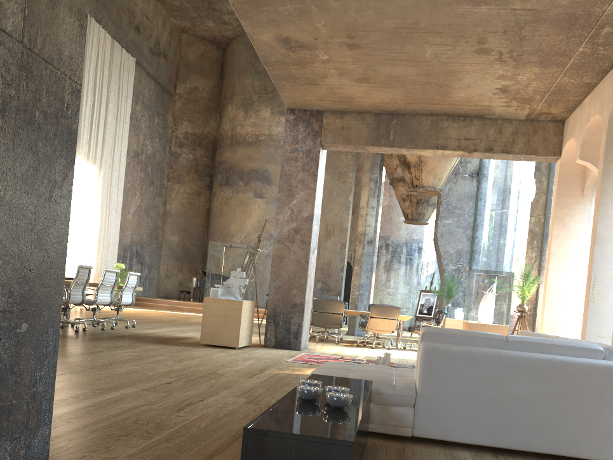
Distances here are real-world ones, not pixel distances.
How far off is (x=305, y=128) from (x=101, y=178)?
11.5 metres

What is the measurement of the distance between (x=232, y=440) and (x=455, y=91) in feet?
20.8

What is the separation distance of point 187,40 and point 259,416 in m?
25.1

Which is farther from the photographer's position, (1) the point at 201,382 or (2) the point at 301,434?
(1) the point at 201,382

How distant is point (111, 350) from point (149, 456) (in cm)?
430

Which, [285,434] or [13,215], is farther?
[13,215]

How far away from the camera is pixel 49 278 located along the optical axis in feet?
7.66

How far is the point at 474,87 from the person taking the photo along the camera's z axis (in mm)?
7749

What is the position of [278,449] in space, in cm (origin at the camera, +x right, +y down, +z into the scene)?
(-9, 72, 176)

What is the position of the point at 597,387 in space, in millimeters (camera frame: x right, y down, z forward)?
(1695, 911, 3134)

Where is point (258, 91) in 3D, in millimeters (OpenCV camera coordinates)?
(-1967, -5565, 23891)

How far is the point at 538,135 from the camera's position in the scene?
8659mm

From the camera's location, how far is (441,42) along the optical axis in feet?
21.8

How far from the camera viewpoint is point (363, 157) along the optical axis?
76.1 ft

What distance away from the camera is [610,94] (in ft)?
22.2

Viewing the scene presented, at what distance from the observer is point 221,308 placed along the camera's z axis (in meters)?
8.12

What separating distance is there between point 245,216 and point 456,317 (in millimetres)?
10562

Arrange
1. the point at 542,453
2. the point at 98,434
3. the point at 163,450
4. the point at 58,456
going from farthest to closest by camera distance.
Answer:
the point at 542,453 → the point at 98,434 → the point at 163,450 → the point at 58,456

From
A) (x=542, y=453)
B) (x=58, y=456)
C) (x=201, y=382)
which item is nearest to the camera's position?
(x=58, y=456)

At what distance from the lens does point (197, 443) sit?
2826mm

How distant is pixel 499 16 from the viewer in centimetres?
599

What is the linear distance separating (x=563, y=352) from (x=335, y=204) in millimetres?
12918

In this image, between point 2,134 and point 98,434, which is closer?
point 2,134
